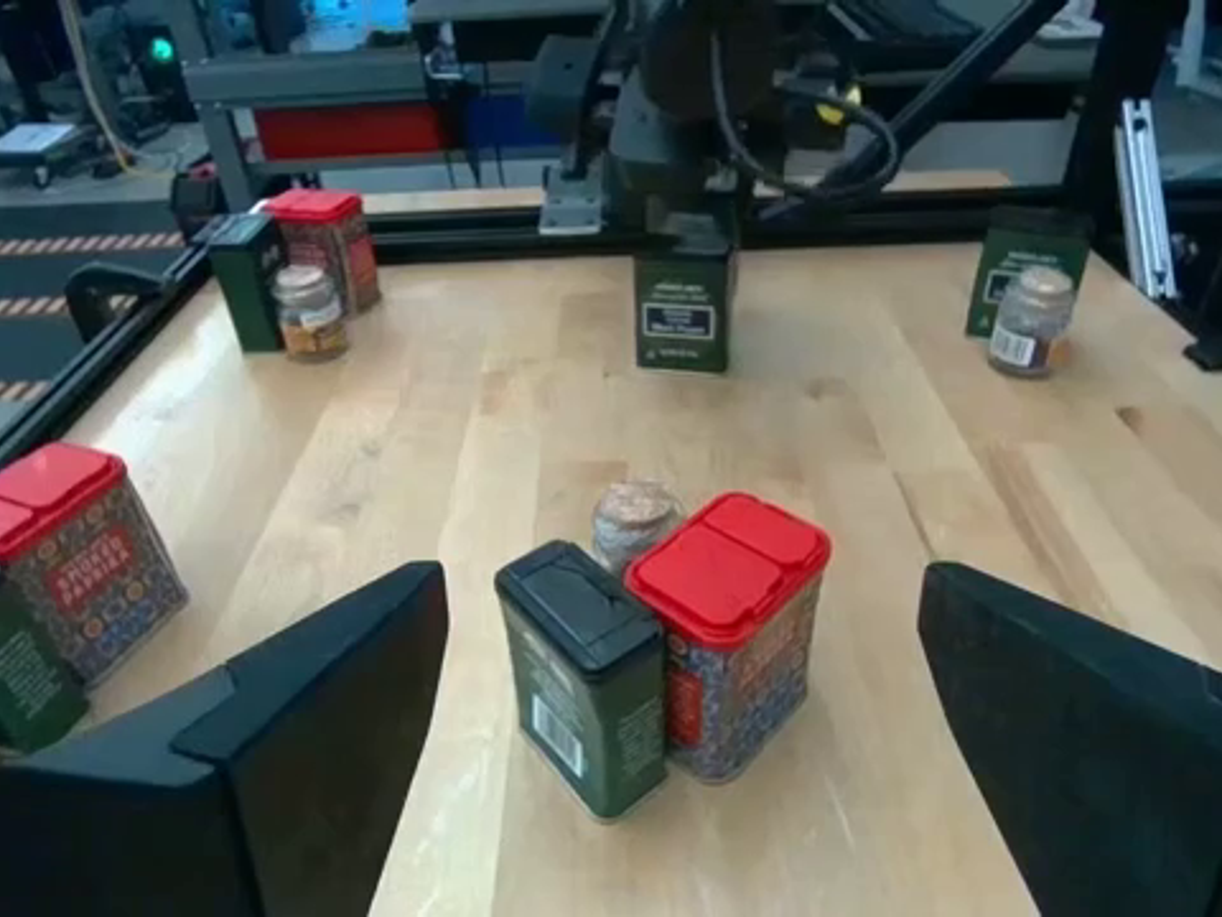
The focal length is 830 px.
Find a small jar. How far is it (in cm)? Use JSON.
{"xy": [630, 523], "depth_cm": 33.1}
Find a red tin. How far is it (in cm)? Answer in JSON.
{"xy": [731, 630], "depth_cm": 25.2}
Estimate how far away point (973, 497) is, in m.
0.418
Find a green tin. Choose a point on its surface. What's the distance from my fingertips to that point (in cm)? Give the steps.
Where the fingertips would meet: at (684, 611), depth ≈ 11.0 cm
Green tin: at (584, 673), depth ≈ 24.4 cm
Forward = object depth − fingertip depth = 24.4 − 11.0 = 13.4 cm
Right of the fingertips ≈ -1.7 cm
Down from the fingertips ≈ 4.2 cm
Total distance = √(forward² + right² + down²) = √(13.4² + (-1.7)² + 4.2²) = 14.1 cm
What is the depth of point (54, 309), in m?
2.645
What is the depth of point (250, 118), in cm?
238.1
